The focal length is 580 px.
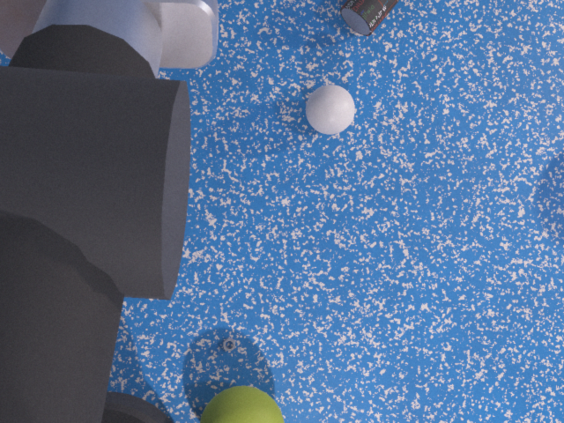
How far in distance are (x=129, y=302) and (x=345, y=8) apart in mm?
299

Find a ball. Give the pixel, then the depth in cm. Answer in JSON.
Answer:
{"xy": [330, 109], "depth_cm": 45.0}

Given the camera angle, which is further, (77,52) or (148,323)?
(148,323)

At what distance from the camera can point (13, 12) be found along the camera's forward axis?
13.13 inches

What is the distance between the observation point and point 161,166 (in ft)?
0.72

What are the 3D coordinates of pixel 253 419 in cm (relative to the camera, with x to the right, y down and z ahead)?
(-2.1, 15.3, 42.3)

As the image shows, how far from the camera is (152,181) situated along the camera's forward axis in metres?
0.22

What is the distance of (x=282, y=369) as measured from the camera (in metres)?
0.48

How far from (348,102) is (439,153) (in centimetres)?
9.9

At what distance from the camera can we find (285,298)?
19.05 inches

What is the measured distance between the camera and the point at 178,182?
0.883ft

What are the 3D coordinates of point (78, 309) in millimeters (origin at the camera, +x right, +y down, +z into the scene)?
(-79, 38, 221)

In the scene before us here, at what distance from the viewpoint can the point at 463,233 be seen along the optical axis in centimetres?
49.6

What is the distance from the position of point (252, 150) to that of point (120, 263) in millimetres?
268

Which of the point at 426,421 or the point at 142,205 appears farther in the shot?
the point at 426,421

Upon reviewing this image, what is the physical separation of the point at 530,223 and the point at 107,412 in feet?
1.25

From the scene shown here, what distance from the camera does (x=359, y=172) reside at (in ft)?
1.61

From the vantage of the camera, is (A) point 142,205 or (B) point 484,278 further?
(B) point 484,278
